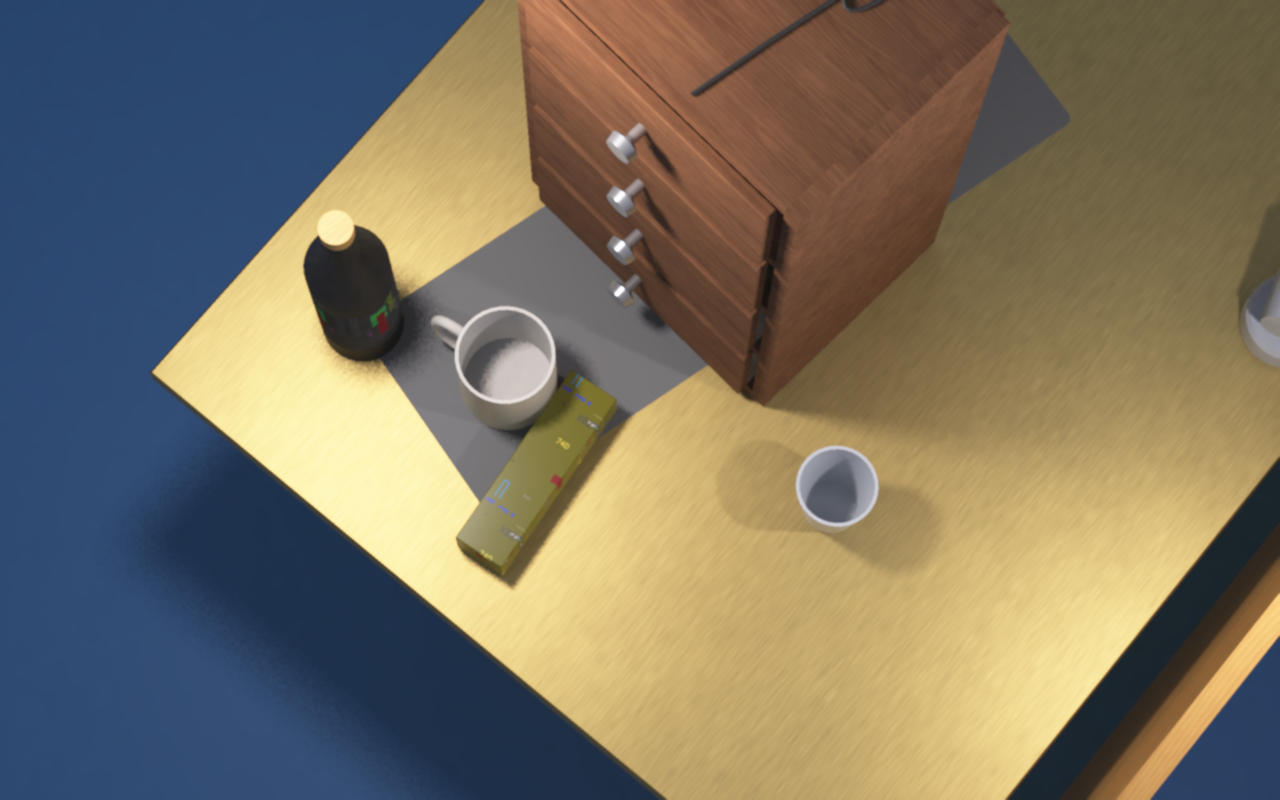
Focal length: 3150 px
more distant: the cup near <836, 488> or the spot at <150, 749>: The spot at <150, 749>
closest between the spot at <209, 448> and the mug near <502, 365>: The mug near <502, 365>
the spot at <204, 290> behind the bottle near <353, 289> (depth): 2.8 feet
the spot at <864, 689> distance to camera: 9.3 feet
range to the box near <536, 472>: 9.3 feet
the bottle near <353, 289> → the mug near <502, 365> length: 0.8 feet
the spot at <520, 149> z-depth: 9.7 feet
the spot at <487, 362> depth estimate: 9.5 feet
